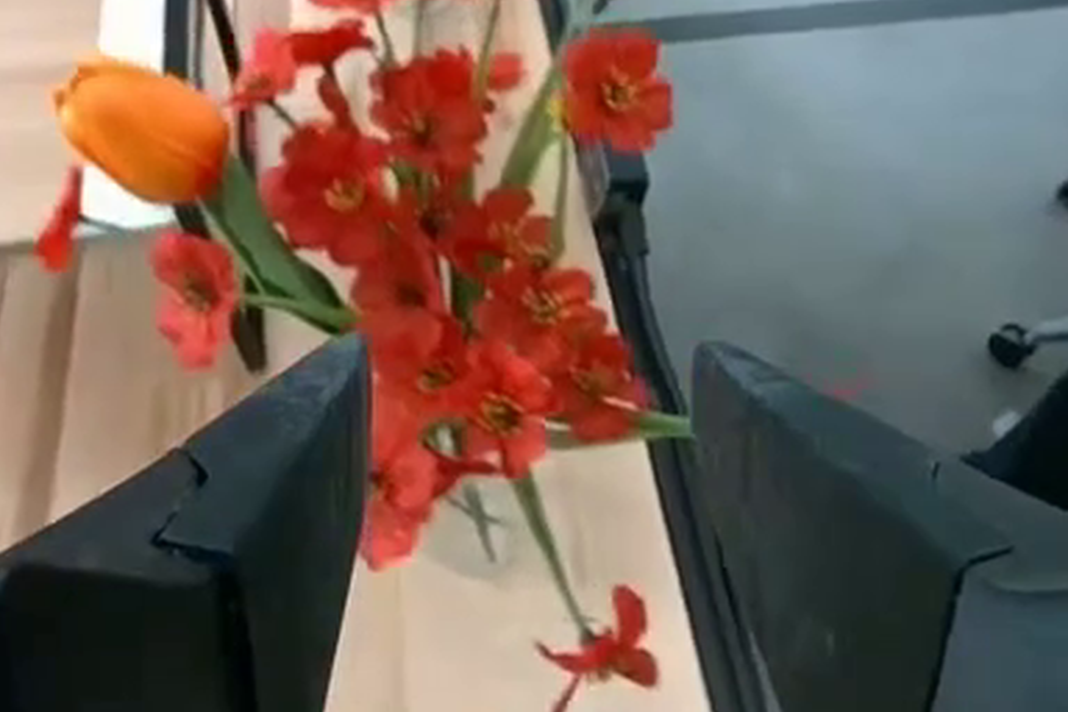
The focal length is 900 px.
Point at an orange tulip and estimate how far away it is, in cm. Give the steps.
Location: (143, 126)
Endpoints: (60, 89), (219, 169)
Span in pixels = sqrt((219 - 60)**2 + (169 - 89)**2) = 178 px
Real span ~ 4.2 cm
Depth = focal length * real span / span in pixels = 900 * 4.2 / 178 = 21.2 cm
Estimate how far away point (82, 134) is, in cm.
21.8
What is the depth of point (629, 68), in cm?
23.9
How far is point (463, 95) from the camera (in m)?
0.271
